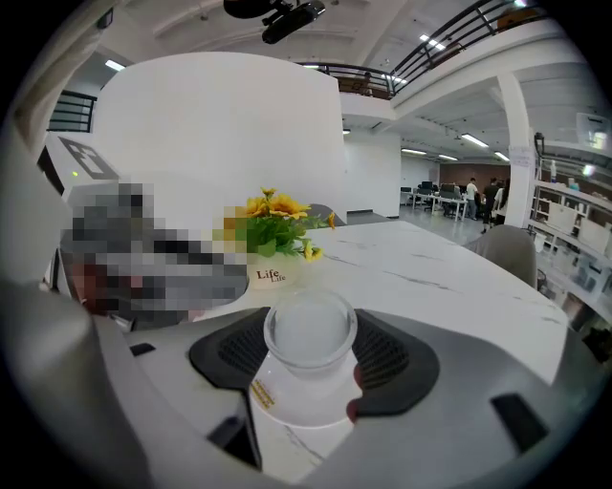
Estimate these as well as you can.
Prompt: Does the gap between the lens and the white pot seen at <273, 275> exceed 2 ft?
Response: no

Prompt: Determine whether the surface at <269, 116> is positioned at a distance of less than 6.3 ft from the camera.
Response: yes

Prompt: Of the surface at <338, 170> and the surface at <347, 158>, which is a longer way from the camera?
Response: the surface at <347, 158>

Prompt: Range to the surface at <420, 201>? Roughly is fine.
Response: 16 ft

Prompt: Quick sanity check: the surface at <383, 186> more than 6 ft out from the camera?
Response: yes

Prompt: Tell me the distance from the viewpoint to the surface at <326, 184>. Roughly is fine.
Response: 4 ft

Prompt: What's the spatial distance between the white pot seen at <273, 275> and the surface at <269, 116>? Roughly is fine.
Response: 4 ft

